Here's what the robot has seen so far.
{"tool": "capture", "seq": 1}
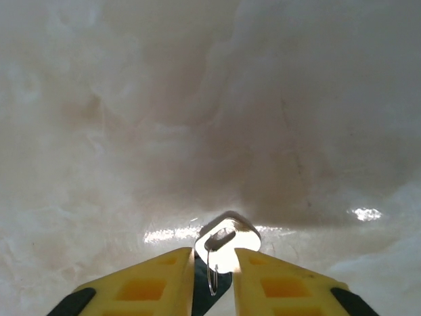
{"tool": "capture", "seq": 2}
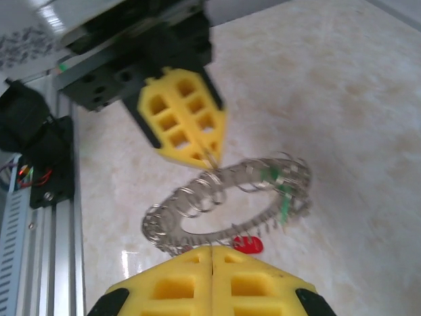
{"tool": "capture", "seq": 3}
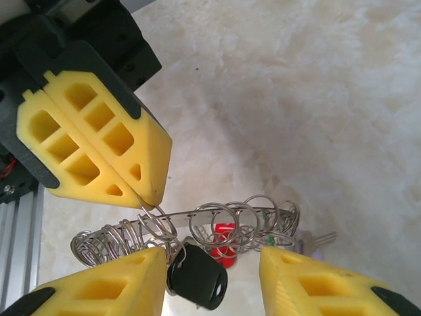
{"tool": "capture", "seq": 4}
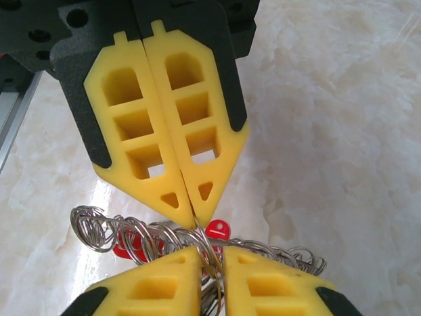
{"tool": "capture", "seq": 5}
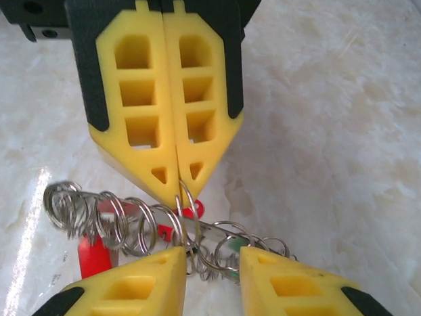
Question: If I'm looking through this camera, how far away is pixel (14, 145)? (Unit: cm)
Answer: 25.0

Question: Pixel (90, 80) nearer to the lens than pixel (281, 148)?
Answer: Yep.

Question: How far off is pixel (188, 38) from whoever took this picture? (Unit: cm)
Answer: 8.5

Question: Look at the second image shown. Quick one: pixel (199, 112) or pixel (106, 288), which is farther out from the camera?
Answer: pixel (106, 288)

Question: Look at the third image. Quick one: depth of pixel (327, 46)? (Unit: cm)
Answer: 33.6

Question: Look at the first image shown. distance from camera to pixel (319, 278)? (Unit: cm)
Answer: 6.7

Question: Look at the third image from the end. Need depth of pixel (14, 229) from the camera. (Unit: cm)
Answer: 34.4

